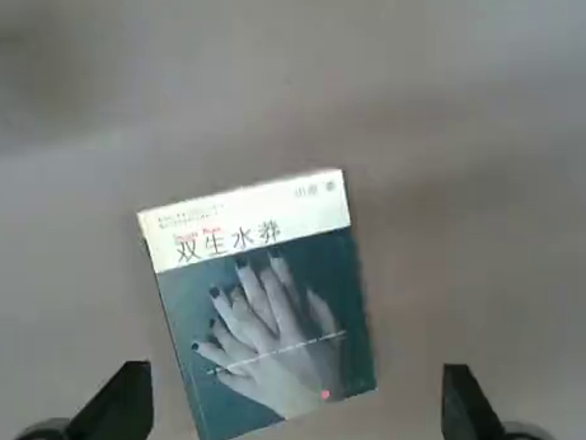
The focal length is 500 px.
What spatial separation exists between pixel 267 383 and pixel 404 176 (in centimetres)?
21.7

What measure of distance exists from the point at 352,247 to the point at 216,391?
0.168 metres

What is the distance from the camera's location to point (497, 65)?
16.02 inches

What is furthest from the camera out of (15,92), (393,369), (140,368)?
(393,369)

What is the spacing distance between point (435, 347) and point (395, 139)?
0.663 feet

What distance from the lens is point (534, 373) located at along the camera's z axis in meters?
0.475

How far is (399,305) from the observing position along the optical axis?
1.485 ft

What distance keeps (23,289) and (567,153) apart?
49.0 cm

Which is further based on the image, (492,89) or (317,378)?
(317,378)

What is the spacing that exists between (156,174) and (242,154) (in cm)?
7.2

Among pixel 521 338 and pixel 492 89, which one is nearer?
pixel 492 89

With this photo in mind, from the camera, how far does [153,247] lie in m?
0.390

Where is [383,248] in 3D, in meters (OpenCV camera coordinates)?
(0.081, 0.026, 0.440)

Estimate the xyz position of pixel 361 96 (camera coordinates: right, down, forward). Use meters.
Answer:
(0.058, -0.104, 0.409)

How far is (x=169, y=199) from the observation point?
1.388 feet

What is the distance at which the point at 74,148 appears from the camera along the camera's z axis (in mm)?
408

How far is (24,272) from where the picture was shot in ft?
1.405

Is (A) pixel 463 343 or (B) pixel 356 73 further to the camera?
(A) pixel 463 343

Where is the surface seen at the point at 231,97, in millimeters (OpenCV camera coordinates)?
(-49, -100, 405)

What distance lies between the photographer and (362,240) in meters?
0.439

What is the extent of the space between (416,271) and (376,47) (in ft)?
0.655

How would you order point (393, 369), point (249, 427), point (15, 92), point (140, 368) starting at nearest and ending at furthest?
point (140, 368) < point (15, 92) < point (249, 427) < point (393, 369)

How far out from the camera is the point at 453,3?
0.394 meters
